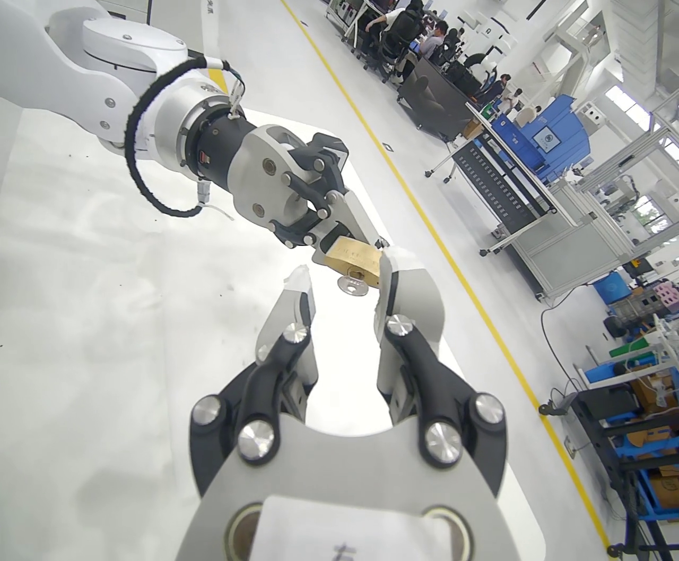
(1) Which sits further from the lens, the point at (433, 37) or the point at (565, 199)?
Solution: Ranking the point at (565, 199) and the point at (433, 37) by depth, the farther comes out as the point at (433, 37).
(2) Distance of the point at (601, 267) relative to the point at (78, 272)? Roughly is fine.
Solution: The distance separating the point at (78, 272) and the point at (601, 267) is roughly 3.5 m.
(3) Please tell me the depth of the brass lock as seen from the camera. Roughly is fine.
Solution: Looking through the camera, the brass lock is about 0.2 m away.
